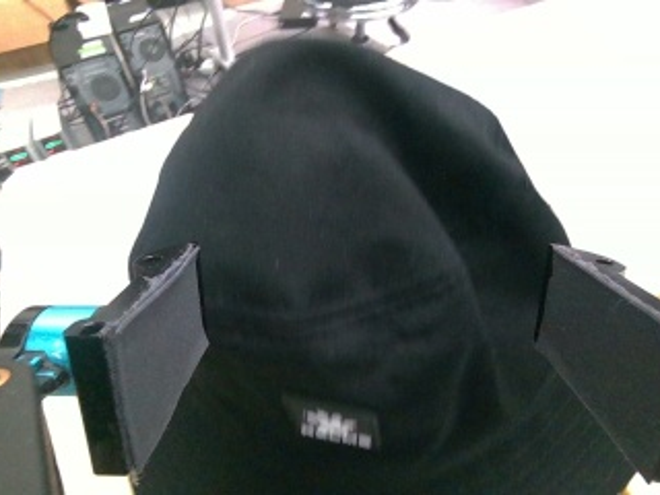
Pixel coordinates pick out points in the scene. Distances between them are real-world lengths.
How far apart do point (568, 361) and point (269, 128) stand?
0.325 feet

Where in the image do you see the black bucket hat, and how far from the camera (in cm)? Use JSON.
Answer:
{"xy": [345, 238], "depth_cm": 13.2}

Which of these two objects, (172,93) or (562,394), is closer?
(562,394)

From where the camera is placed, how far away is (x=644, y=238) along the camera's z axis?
0.997 ft

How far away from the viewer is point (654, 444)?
0.069 meters

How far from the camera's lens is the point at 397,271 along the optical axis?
0.133 m

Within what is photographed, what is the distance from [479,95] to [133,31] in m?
1.369

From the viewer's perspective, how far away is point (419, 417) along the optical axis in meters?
0.138

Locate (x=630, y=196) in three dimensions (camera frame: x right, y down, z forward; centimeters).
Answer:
(22.3, -3.7, 33.1)

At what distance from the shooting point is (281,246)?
0.423 ft

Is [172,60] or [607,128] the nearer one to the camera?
[607,128]

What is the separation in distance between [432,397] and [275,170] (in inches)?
3.29

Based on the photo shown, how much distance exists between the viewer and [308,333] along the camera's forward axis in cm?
12.7

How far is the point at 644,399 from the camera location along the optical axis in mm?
71

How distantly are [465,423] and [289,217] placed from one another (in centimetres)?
8.9

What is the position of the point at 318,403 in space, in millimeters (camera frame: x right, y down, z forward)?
(-3, 47, 135)

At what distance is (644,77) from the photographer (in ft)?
1.435

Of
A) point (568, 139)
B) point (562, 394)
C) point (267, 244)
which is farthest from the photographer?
point (568, 139)
